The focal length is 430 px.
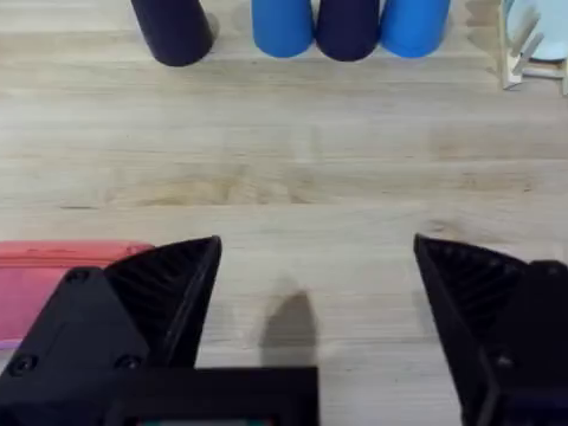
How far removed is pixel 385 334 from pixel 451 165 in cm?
18.9

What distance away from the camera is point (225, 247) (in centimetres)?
42.7

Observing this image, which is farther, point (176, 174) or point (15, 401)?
point (176, 174)

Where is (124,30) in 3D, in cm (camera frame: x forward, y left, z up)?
(53.1, 19.1, 22.1)

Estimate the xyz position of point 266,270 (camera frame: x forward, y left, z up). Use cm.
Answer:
(41.7, 1.6, -5.5)

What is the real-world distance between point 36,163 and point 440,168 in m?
0.425

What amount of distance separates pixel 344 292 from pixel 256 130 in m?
0.198

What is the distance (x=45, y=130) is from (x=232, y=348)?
12.35 inches

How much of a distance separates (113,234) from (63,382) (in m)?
0.353

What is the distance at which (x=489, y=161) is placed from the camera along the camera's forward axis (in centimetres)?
44.2

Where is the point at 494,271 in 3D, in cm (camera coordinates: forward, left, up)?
(14.3, -7.1, -2.0)

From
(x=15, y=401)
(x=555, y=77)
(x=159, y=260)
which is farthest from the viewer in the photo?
(x=555, y=77)

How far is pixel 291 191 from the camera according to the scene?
1.456 feet

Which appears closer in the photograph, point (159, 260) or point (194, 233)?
point (159, 260)

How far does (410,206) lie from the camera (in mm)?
430

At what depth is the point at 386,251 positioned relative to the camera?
415 mm

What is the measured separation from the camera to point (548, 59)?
1.544ft

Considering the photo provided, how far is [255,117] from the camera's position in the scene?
477 mm

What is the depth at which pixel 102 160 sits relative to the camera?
1.540ft

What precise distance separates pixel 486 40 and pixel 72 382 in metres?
0.545

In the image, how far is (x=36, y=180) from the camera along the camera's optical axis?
0.466 metres

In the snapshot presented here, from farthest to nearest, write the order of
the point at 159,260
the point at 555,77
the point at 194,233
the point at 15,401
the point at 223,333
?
the point at 555,77 → the point at 194,233 → the point at 223,333 → the point at 159,260 → the point at 15,401

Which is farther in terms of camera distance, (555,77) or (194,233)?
(555,77)
